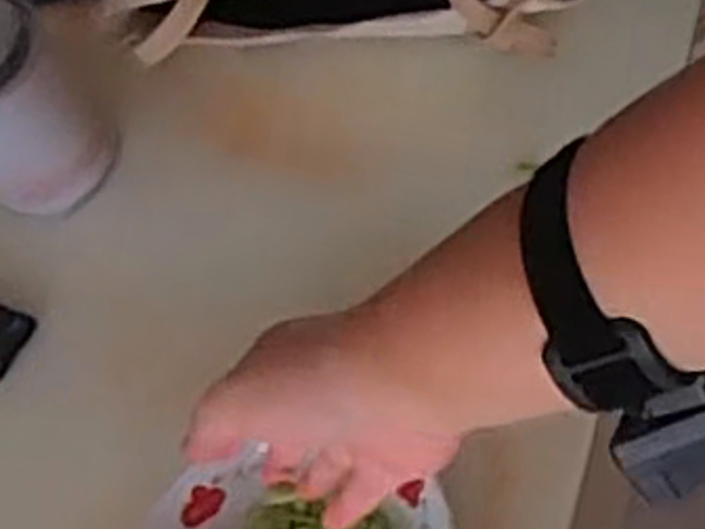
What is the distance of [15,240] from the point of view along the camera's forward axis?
35.27 inches

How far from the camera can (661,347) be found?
14.10 inches

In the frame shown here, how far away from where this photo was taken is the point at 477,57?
33.35 inches

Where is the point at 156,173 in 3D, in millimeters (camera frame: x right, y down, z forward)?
(-124, -63, 882)

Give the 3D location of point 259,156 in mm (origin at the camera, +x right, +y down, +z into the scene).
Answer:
(-59, -74, 874)

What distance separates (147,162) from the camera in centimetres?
88.7

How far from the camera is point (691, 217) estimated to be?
32.6 cm

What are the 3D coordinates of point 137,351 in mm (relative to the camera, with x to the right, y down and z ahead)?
(-126, 51, 833)

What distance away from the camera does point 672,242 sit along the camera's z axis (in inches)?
13.11

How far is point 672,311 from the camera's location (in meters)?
0.347

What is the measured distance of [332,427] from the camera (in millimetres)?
437

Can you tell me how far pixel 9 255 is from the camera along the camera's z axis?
0.891 m
